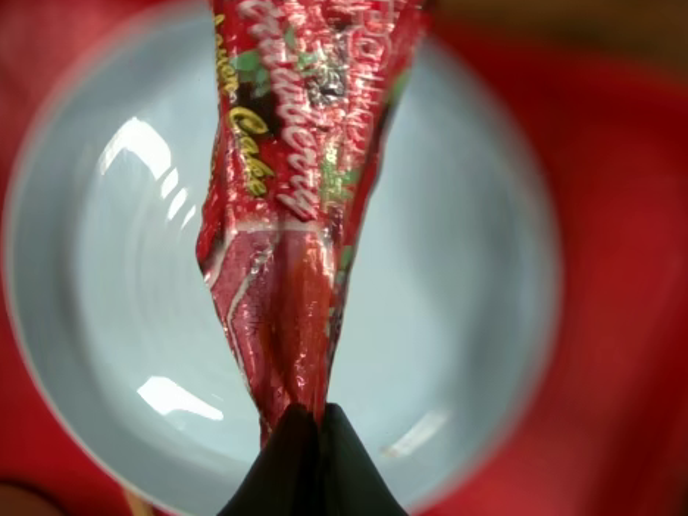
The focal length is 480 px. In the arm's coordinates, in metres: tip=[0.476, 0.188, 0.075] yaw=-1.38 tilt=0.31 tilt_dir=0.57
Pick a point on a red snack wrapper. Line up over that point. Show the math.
Red snack wrapper: at (315, 43)
Going straight down, the gripper lands at: (337, 322)
Gap right in the image ≈ 0.000 m
Gap up in the image ≈ 0.073 m
Image right, in the arm's axes = (cos(yaw), sin(yaw)) = (cos(-1.38), sin(-1.38)) = (0.190, -0.982)
Image up, in the arm's axes = (-sin(yaw), cos(yaw)) = (0.982, 0.190)
Move = gap right · image right + gap up · image up = 0.000 · (0.190, -0.982) + 0.073 · (0.982, 0.190) = (0.072, 0.014) m
New position = tip + move = (0.476, 0.188) + (0.072, 0.014) = (0.548, 0.202) m
Length of the move = √(0.072² + 0.014²) = 0.073 m
Lined up to begin with (within 0.02 m)? 0.073 ≥ 0.02, so no
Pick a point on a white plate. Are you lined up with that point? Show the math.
White plate: at (453, 287)
Going straight down, the gripper lands at: (337, 322)
Gap right in the image ≈ 0.037 m
Gap up in the image ≈ 0.014 m
Image right, in the arm's axes = (cos(yaw), sin(yaw)) = (cos(-1.38), sin(-1.38)) = (0.190, -0.982)
Image up, in the arm's axes = (-sin(yaw), cos(yaw)) = (0.982, 0.190)
Move = gap right · image right + gap up · image up = 0.037 · (0.190, -0.982) + 0.014 · (0.982, 0.190) = (0.021, -0.034) m
New position = tip + move = (0.476, 0.188) + (0.021, -0.034) = (0.497, 0.154) m
Length of the move = √(0.021² + (-0.034)²) = 0.040 m
Lined up (within 0.02 m)? 0.040 ≥ 0.02, so no
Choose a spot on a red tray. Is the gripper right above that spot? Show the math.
Red tray: at (656, 169)
Going straight down, the gripper lands at: (337, 322)
Gap right in the image ≈ 0.097 m
Gap up in the image ≈ 0.053 m
Image right, in the arm's axes = (cos(yaw), sin(yaw)) = (cos(-1.38), sin(-1.38)) = (0.190, -0.982)
Image up, in the arm's axes = (-sin(yaw), cos(yaw)) = (0.982, 0.190)
Move = gap right · image right + gap up · image up = 0.097 · (0.190, -0.982) + 0.053 · (0.982, 0.190) = (0.070, -0.085) m
New position = tip + move = (0.476, 0.188) + (0.070, -0.085) = (0.546, 0.103) m
Length of the move = √(0.070² + (-0.085)²) = 0.110 m
Lined up (within 0.02 m)? 0.110 ≥ 0.02, so no
